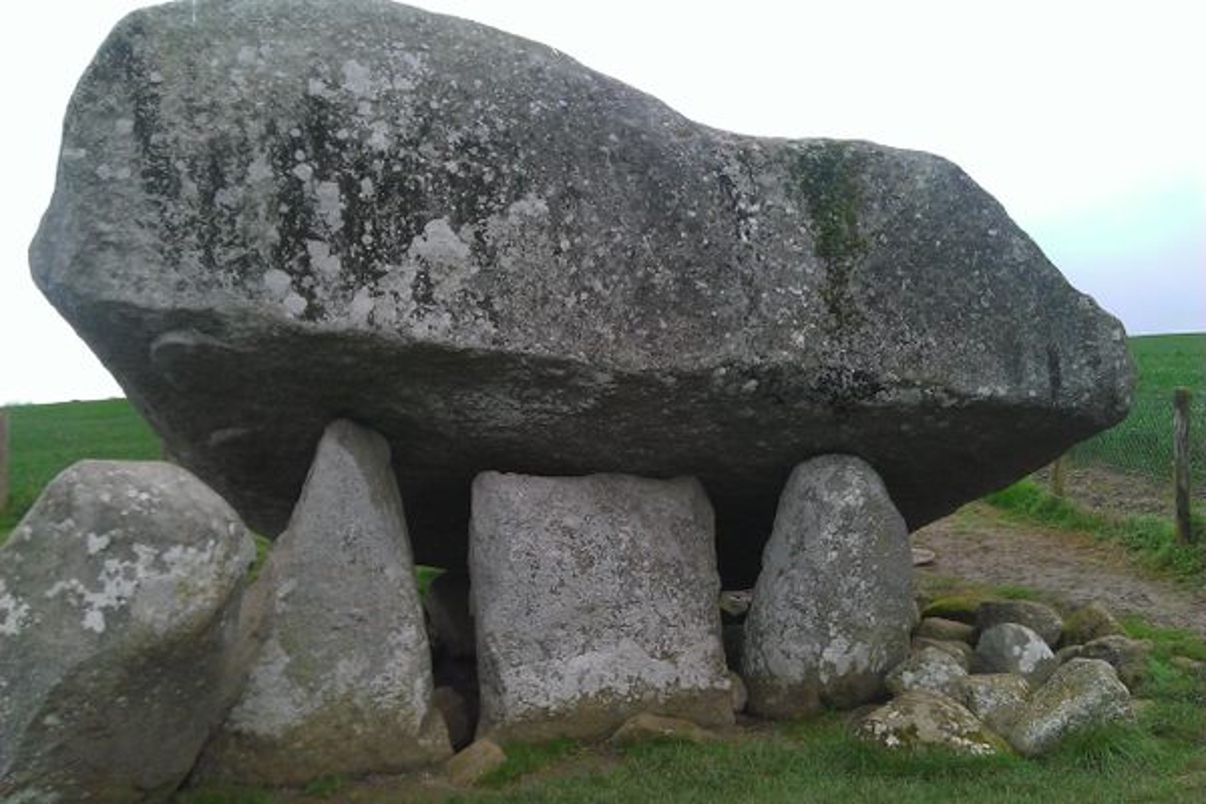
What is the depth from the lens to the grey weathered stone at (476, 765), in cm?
690.6
